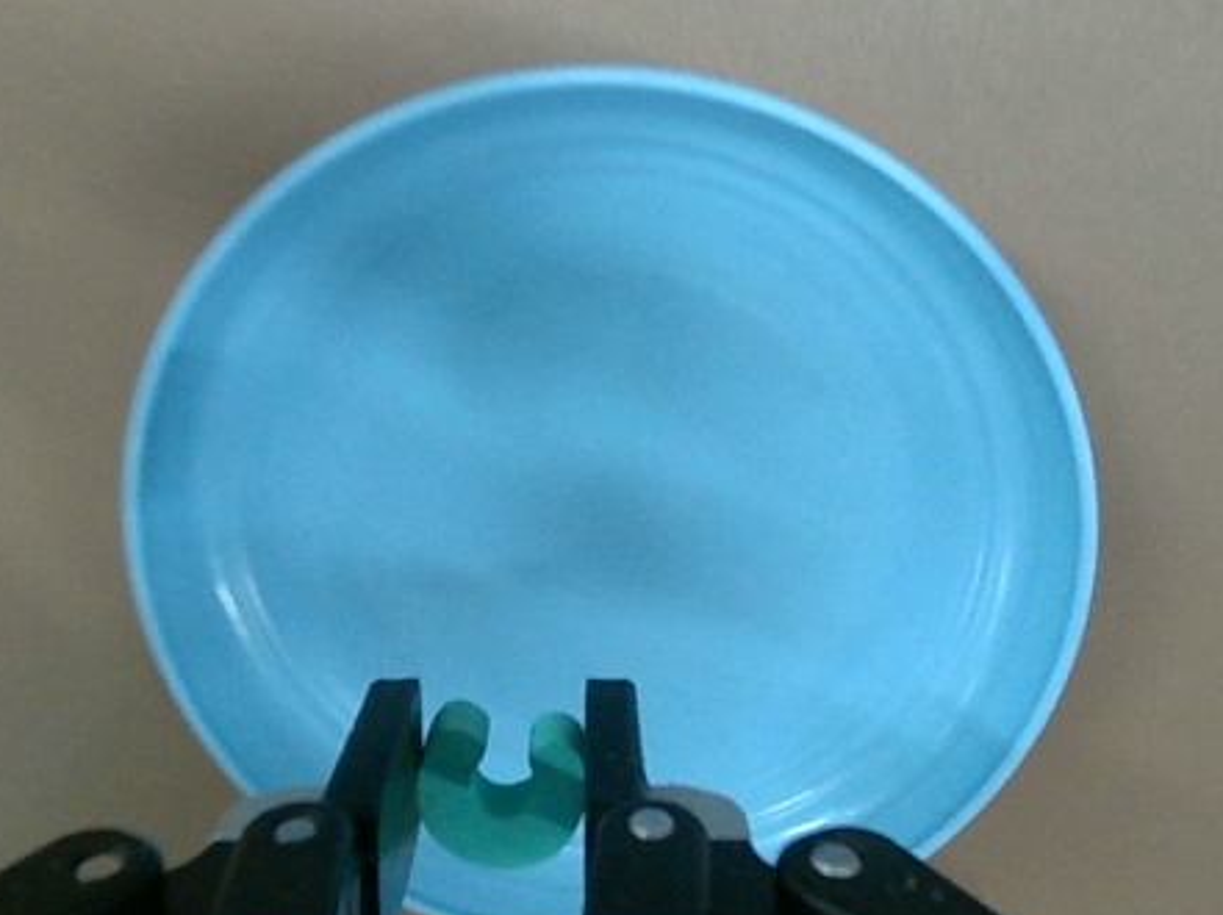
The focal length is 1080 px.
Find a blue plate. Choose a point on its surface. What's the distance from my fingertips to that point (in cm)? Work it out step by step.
Where the fingertips would meet: at (498, 743), depth ≈ 16.4 cm
Blue plate: at (586, 372), depth ≈ 23.3 cm
Ahead = object depth − fingertip depth = 23.3 − 16.4 = 6.9 cm
Right of the fingertips ≈ 1.5 cm
Down from the fingertips ≈ -5.4 cm
Total distance = √(ahead² + right² + down²) = √(6.9² + 1.5² + (-5.4)²) = 8.9 cm
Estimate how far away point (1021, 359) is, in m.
0.209
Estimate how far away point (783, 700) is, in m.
0.251
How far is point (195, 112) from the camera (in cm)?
22.9
